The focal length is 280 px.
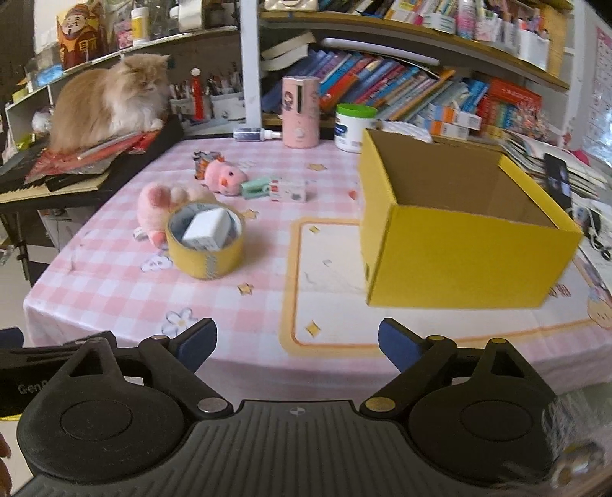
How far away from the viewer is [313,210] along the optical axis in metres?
0.417

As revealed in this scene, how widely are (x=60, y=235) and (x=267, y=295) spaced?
1.393 m

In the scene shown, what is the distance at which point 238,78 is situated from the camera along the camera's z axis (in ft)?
2.549

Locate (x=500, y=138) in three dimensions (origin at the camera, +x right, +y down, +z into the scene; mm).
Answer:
(647, -365, 675)

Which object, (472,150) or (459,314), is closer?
(459,314)

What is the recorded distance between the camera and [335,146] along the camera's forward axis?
2.086ft

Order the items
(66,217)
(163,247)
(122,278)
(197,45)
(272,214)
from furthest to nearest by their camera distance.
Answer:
(66,217), (197,45), (272,214), (163,247), (122,278)

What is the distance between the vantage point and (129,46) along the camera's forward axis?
1.915 feet

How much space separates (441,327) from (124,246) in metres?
0.410

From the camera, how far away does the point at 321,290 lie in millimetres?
299

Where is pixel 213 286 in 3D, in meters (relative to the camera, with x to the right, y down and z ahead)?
(-0.089, 0.035, 0.301)

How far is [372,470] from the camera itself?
0.037 m

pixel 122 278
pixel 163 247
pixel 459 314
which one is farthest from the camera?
pixel 163 247

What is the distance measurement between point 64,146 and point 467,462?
856 mm

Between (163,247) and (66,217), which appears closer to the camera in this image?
(163,247)

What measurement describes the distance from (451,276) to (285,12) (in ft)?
2.146

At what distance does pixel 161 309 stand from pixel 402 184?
37.3 centimetres

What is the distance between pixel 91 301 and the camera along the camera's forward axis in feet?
0.904

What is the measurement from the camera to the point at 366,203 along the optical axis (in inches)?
12.79

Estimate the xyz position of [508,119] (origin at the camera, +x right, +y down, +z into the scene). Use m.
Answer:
(0.691, -0.437, 0.656)

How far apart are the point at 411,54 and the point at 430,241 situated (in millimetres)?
637

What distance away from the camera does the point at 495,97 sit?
0.609 m

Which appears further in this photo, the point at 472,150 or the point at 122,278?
the point at 472,150
